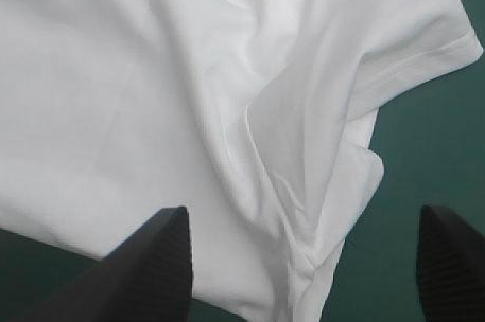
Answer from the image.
Q: pointing at the T-shirt at (191, 41): required horizontal and vertical move
A: left by 6.2 cm / up by 0.1 cm
Q: How far does the arm still need to advance before the fingertips are even with the T-shirt at (191, 41)?
A: 19.3 cm
